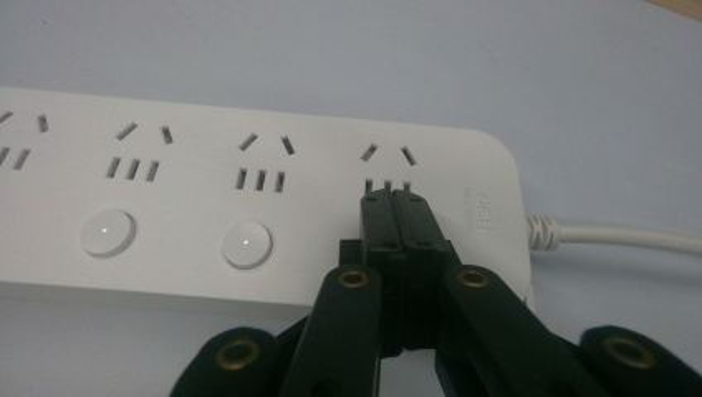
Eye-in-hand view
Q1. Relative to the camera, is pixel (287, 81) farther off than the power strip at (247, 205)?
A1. yes

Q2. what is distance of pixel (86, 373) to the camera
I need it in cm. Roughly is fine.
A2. 12

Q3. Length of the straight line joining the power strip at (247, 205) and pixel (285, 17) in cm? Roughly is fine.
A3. 13

